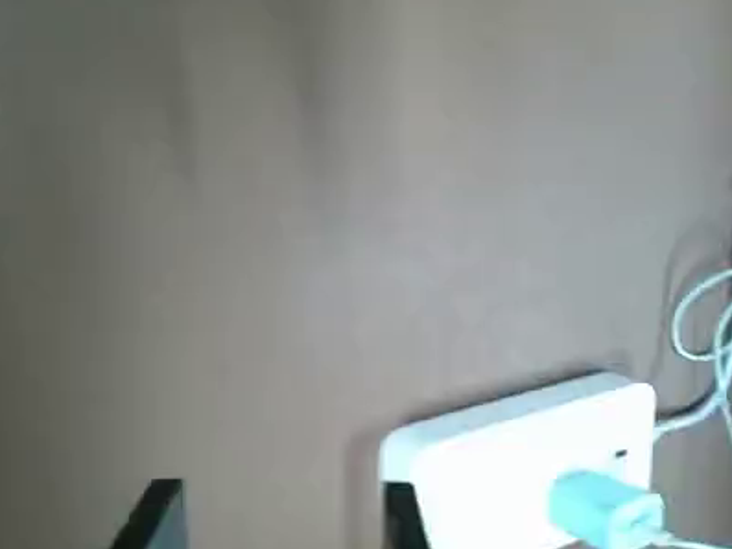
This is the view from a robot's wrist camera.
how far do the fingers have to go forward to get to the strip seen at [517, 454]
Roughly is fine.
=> about 8 in
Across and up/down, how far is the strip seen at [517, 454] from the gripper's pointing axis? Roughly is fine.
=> 4 in to the right, then 3 in down
